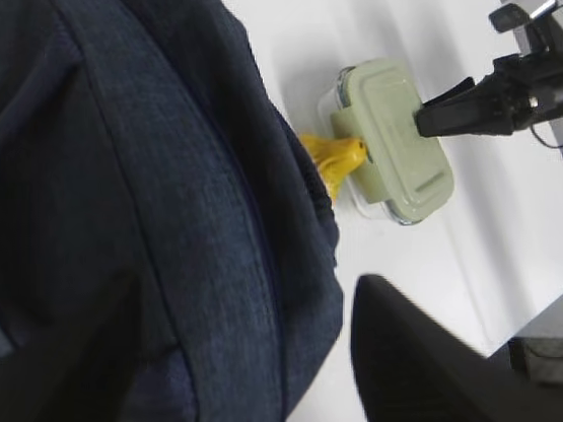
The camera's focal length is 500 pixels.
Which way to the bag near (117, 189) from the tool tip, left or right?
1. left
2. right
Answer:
1
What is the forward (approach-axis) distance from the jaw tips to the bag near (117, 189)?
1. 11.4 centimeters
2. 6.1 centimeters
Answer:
2
